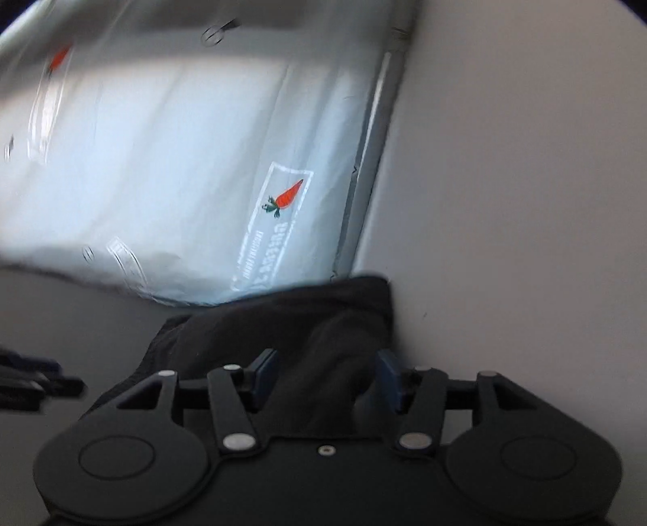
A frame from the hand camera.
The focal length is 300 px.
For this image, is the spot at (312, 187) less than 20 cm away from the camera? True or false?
False
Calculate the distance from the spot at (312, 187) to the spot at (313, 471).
410 mm
